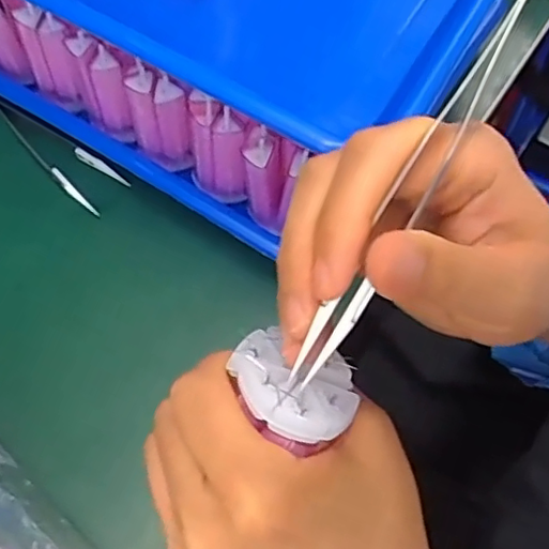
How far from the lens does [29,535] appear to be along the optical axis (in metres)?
0.27

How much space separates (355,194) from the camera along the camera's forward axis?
0.568 feet

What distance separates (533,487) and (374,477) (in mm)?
84

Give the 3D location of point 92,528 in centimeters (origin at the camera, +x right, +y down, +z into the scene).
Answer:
(-8.7, 12.1, 30.0)

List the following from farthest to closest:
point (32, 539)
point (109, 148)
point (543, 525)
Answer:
point (109, 148)
point (32, 539)
point (543, 525)

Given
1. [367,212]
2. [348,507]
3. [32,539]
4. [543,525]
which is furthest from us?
[32,539]

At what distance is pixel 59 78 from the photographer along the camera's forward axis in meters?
0.37

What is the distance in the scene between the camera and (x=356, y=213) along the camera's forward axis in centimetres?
17.3

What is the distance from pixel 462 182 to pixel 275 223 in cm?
17.5

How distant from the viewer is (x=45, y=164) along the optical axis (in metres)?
0.38

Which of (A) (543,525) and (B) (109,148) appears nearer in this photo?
(A) (543,525)

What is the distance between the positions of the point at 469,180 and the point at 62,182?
26.1 centimetres

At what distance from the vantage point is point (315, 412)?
192 mm

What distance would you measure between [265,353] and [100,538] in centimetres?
15.7

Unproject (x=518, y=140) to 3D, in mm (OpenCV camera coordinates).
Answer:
(283, -155, 753)

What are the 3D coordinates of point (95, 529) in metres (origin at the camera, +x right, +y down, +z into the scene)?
(-0.086, 0.122, 0.300)

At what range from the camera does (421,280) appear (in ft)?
0.56

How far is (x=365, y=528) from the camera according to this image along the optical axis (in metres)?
0.20

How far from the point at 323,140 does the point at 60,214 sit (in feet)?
0.58

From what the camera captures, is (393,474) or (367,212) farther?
(393,474)

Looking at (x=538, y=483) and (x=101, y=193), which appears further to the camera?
(x=101, y=193)

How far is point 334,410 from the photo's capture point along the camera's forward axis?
0.20m

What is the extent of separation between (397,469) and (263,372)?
6.0 centimetres
